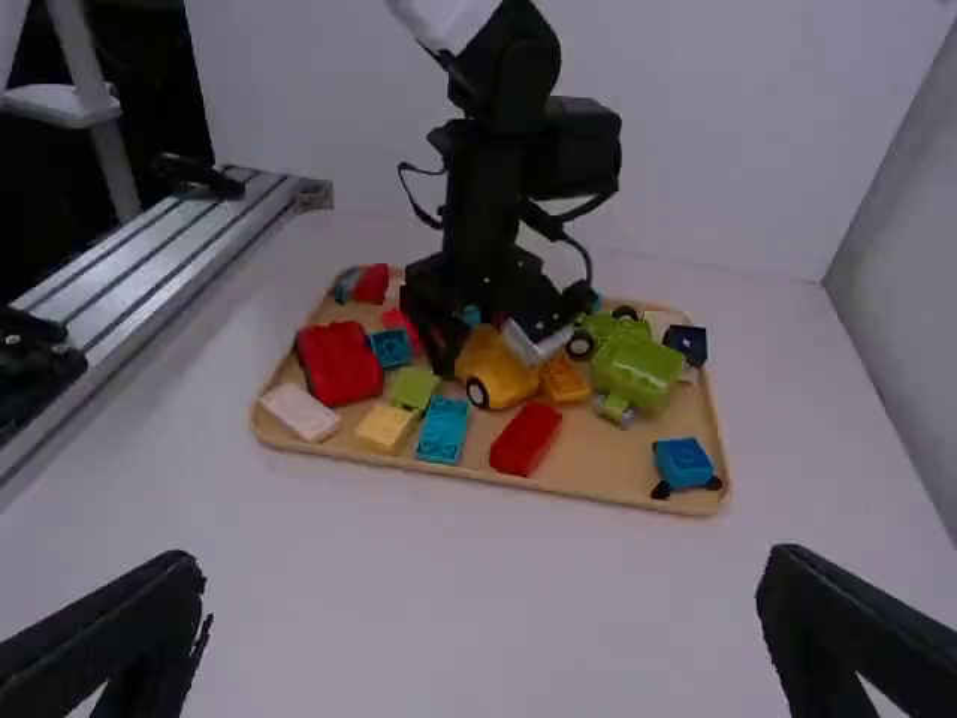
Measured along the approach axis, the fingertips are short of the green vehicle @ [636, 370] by 14.8 in.
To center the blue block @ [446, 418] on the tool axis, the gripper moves 1.1 in to the left and 6.5 in down.
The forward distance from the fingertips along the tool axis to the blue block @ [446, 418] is 12.8 in.
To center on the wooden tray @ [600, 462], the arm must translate right.
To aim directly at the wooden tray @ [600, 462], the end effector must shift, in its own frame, down.
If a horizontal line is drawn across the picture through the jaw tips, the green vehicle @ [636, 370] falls above it.
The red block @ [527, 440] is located 13.9 in from the end effector's fingertips.
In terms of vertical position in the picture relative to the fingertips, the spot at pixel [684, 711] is further down.
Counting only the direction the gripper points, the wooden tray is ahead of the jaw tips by 12.3 in.
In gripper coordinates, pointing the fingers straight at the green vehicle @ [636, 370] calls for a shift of 5.1 in to the right and 5.8 in down.
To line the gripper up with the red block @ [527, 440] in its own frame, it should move 1.3 in to the right and 6.8 in down.
